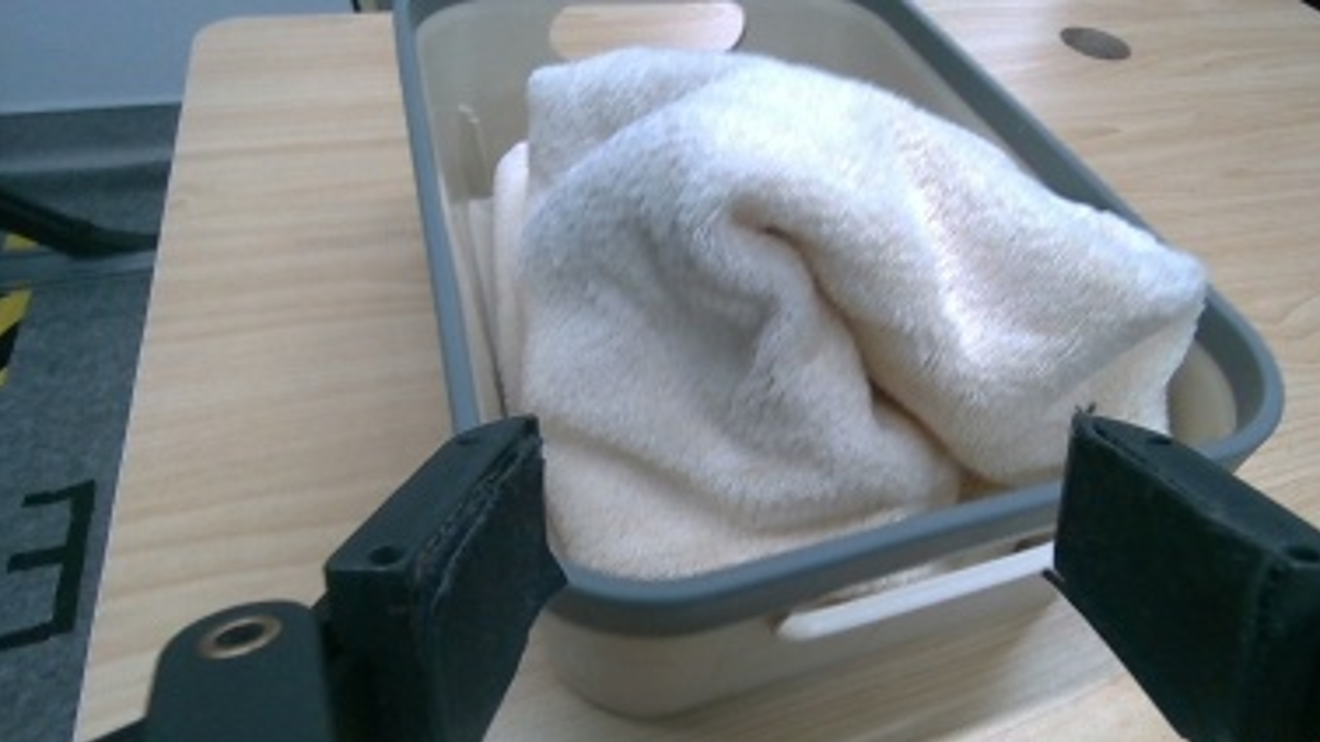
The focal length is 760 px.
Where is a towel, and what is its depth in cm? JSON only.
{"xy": [807, 299], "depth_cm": 15.5}
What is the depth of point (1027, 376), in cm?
16.1
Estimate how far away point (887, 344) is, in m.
0.159
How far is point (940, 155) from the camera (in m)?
0.166
